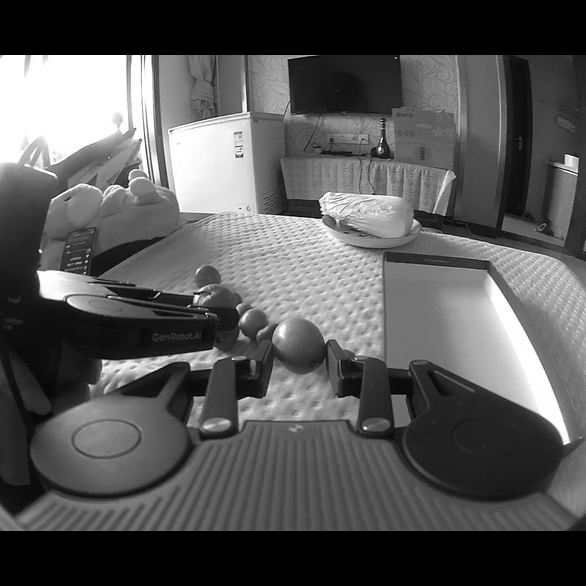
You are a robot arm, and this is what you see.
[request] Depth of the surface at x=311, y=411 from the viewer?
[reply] 20.7 centimeters
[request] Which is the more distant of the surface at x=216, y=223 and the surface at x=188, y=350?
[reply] the surface at x=216, y=223
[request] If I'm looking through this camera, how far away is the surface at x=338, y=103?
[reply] 179.9 centimeters
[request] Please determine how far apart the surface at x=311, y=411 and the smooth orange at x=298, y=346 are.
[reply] 10.3 centimeters
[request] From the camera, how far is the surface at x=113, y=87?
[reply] 136.0 centimeters
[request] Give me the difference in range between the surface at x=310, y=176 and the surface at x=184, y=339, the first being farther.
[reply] 172.8 centimeters
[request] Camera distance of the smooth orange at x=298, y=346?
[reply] 13.7 centimeters
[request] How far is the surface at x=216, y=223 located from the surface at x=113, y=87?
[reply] 198.7 centimeters
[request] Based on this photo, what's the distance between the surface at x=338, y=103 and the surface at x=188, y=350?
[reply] 222.2 centimeters
